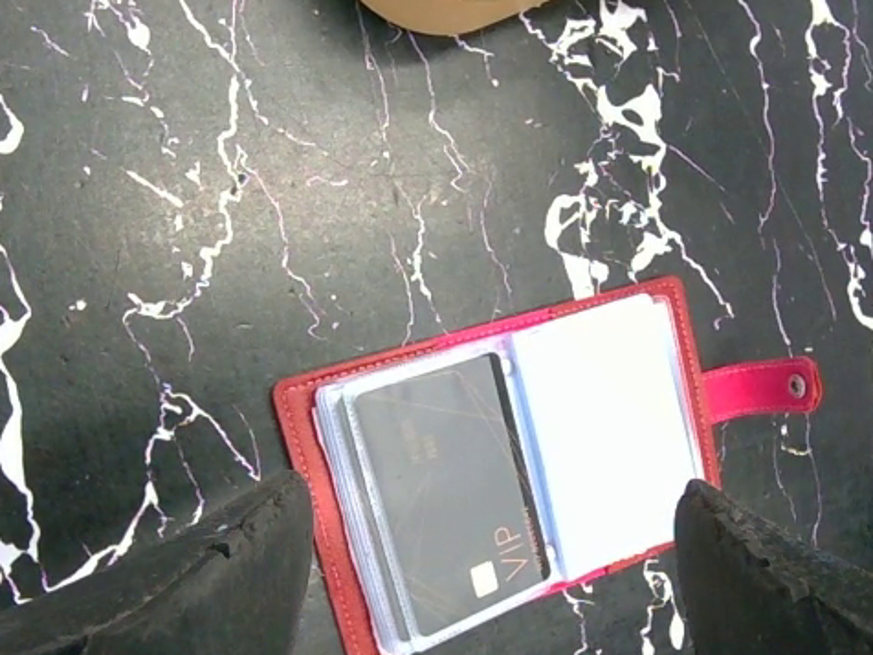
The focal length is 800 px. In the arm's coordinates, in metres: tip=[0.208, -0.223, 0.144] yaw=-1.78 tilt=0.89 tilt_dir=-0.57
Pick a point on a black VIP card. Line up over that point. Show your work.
Black VIP card: pixel (433, 421)
Going straight down, the gripper lands at: (355, 436)
Offset right in the image: about 0.027 m
Offset up in the image: about 0.004 m
Image right, in the arm's axes = (cos(yaw), sin(yaw)) = (cos(-1.78), sin(-1.78)) = (-0.208, -0.978)
Image up, in the arm's axes = (-sin(yaw), cos(yaw)) = (0.978, -0.208)
Move = offset right * image right + offset up * image up = 0.027 * (-0.208, -0.978) + 0.004 * (0.978, -0.208) = (-0.002, -0.027) m
New position = tip + move = (0.208, -0.223) + (-0.002, -0.027) = (0.206, -0.250) m
Distance to move = sqrt((-0.002)^2 + (-0.027)^2) = 0.027 m
Already lined up (within 0.02 m)? 0.027 >= 0.02, so no
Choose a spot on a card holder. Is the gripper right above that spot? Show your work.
Card holder: pixel (497, 446)
Going straight down, the gripper lands at: (355, 436)
Offset right in the image: about 0.050 m
Offset up in the image: about -0.006 m
Image right, in the arm's axes = (cos(yaw), sin(yaw)) = (cos(-1.78), sin(-1.78)) = (-0.208, -0.978)
Image up, in the arm's axes = (-sin(yaw), cos(yaw)) = (0.978, -0.208)
Move = offset right * image right + offset up * image up = 0.050 * (-0.208, -0.978) + (-0.006) * (0.978, -0.208) = (-0.016, -0.048) m
New position = tip + move = (0.208, -0.223) + (-0.016, -0.048) = (0.192, -0.271) m
Distance to move = sqrt((-0.016)^2 + (-0.048)^2) = 0.051 m
Lined up (within 0.02 m)? 0.051 >= 0.02, so no
